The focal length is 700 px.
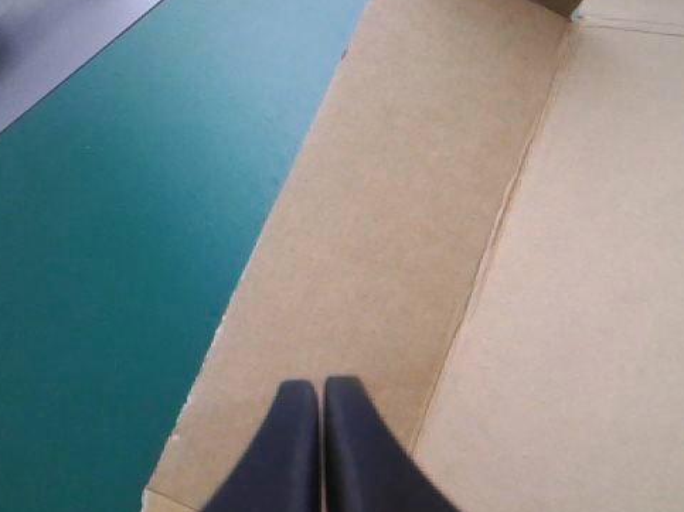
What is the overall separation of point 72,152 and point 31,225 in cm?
5.5

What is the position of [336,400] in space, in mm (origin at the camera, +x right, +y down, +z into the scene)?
(-1, 22, 107)

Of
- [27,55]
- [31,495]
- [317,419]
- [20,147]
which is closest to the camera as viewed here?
[317,419]

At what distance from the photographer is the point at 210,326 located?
1.204ft

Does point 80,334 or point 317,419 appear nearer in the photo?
point 317,419

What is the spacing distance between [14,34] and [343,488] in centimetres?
228.4

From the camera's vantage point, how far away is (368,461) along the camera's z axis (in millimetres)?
88

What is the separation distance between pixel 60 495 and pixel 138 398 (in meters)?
0.062

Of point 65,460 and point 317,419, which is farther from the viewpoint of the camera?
point 65,460

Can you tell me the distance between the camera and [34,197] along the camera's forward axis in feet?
1.466

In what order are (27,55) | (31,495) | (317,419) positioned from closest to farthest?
(317,419) < (31,495) < (27,55)

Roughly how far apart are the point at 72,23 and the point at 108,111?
173.3 centimetres

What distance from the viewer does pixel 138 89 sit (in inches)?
17.86

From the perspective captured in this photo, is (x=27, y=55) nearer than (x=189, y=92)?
No

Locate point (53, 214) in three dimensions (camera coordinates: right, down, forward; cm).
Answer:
(-18.2, -2.6, 43.5)

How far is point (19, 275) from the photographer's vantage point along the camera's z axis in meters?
0.425

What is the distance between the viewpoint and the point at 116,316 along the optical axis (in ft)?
1.278

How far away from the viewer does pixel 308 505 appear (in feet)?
0.271

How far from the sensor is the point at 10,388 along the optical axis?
1.296 feet

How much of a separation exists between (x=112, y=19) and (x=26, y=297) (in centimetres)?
171.6

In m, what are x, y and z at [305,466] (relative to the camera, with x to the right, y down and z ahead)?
(-0.005, 0.026, 0.088)

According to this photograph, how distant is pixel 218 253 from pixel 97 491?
0.447 feet

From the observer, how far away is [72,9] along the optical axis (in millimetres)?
1996
